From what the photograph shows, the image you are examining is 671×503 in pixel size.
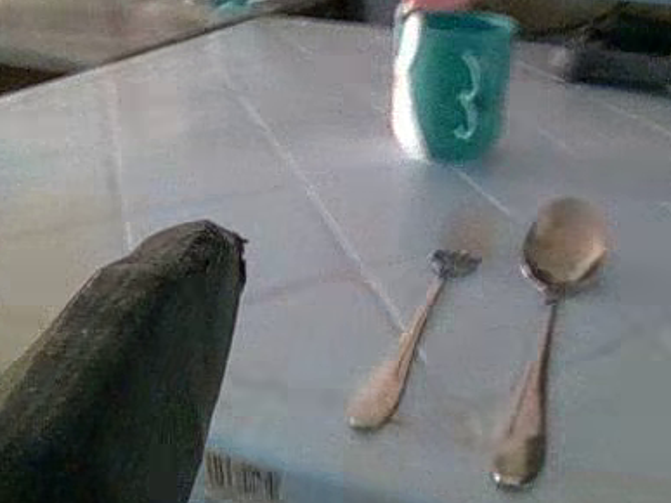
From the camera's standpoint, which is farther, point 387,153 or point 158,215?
point 387,153

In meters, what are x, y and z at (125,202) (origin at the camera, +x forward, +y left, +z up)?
(0.420, 0.122, 0.030)

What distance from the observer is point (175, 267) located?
82 millimetres

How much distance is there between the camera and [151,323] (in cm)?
7.4

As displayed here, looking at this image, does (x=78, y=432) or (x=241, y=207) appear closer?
(x=78, y=432)

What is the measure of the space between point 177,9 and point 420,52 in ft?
2.102

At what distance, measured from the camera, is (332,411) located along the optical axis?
10.47 inches

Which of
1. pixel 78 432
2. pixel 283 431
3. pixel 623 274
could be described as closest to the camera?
pixel 78 432

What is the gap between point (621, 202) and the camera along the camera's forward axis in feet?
1.422

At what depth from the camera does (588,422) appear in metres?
0.258

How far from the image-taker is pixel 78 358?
0.220 feet

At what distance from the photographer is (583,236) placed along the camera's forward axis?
1.148 ft

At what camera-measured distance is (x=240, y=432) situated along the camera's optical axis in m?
0.257

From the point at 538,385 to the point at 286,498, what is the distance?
0.105m

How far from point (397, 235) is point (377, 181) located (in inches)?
2.96

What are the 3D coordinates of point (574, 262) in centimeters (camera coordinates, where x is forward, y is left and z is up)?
(33.8, -11.8, -0.6)

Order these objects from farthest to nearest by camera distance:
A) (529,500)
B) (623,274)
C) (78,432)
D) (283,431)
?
(623,274) → (283,431) → (529,500) → (78,432)

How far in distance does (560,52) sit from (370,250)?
0.409 m

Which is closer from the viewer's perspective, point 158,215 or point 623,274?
point 623,274

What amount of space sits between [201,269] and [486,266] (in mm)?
287

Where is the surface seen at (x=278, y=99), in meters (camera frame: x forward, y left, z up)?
(0.610, 0.050, 0.132)

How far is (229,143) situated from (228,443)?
29.6 centimetres

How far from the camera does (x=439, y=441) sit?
9.93 inches
